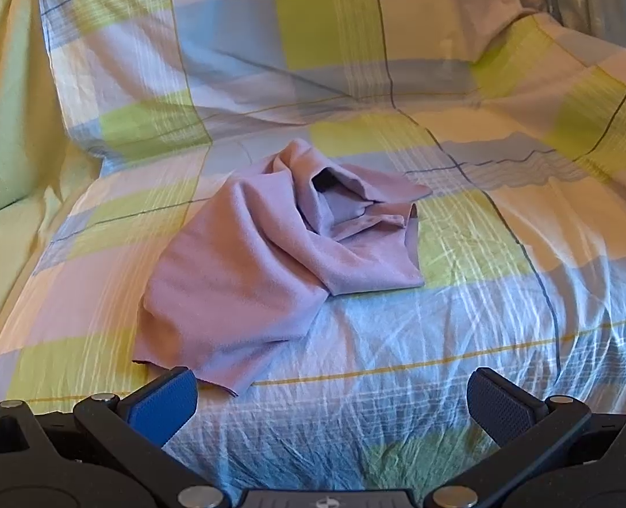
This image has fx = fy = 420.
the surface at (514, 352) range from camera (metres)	0.31
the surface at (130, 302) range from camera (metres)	0.39
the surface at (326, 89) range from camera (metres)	0.70
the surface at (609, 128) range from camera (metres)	0.44
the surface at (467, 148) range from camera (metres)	0.55
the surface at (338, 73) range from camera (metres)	0.69
